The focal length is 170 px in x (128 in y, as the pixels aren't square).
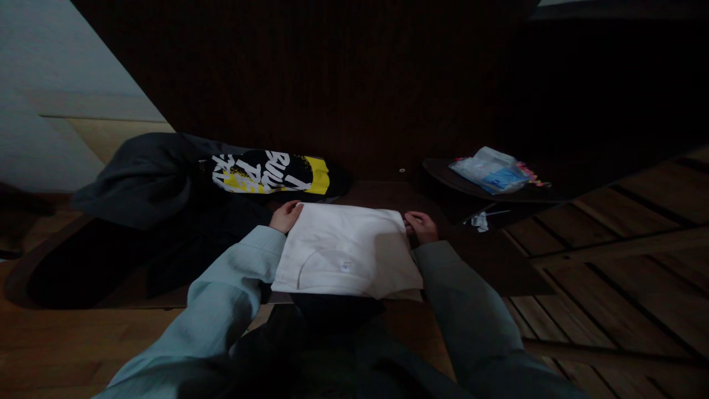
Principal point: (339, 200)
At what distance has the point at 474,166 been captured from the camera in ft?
1.428

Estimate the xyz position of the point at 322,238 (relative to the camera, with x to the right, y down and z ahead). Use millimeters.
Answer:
(-36, 107, 370)

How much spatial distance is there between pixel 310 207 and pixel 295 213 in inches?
1.98

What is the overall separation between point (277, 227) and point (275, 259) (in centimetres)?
8.1

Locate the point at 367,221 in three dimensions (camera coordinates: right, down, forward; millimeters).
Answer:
(69, 66, 416)

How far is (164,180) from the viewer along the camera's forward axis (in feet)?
1.157

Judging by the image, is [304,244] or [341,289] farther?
[304,244]

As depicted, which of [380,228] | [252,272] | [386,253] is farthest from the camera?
[380,228]

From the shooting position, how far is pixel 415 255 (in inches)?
14.95

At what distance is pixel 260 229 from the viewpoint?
34.4cm

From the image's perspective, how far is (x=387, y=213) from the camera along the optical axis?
441 mm

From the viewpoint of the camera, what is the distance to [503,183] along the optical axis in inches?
15.51

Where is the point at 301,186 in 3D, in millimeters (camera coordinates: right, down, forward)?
(-98, -48, 448)

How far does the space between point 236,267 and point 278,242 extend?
0.083 metres

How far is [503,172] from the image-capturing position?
40.2 cm

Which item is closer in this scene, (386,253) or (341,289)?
(341,289)

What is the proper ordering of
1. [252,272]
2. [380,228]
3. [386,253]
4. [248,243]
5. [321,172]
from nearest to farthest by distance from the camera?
[252,272] < [248,243] < [386,253] < [380,228] < [321,172]

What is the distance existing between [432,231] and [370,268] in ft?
0.566

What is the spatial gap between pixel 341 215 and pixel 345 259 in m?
0.136

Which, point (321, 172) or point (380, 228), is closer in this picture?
point (380, 228)

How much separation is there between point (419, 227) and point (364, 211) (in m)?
0.135

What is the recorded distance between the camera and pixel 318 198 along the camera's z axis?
1.615ft

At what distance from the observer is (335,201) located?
1.643 ft
